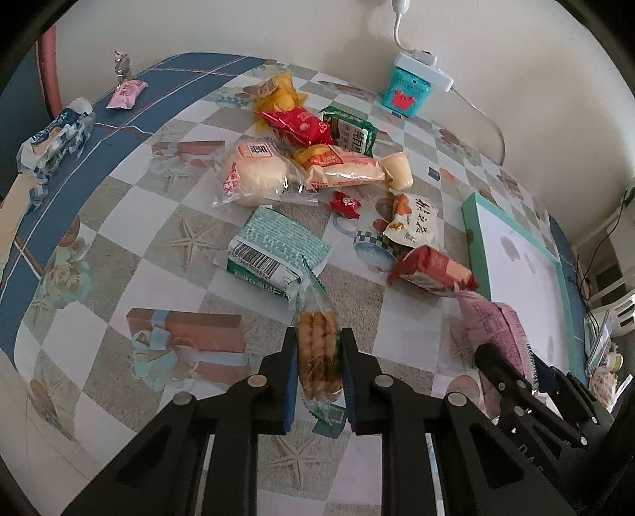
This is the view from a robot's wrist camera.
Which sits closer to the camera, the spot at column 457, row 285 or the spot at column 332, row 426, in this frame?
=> the spot at column 332, row 426
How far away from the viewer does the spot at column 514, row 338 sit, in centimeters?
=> 12.2 cm
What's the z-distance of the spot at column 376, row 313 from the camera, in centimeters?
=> 19.4 cm
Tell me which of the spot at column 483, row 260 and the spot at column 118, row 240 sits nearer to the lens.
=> the spot at column 118, row 240
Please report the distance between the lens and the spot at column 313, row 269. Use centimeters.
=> 16.7 cm
